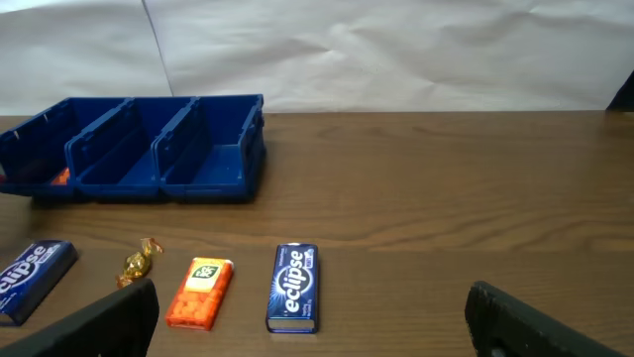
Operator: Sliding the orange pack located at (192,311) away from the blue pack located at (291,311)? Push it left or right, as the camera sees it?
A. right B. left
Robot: B.
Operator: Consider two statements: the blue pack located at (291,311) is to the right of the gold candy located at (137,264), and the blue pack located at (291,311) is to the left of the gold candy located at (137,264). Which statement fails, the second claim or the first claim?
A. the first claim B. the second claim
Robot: B.
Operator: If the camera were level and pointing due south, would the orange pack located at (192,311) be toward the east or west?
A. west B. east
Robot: B.
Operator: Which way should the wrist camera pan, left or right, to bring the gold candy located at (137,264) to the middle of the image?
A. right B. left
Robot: B.
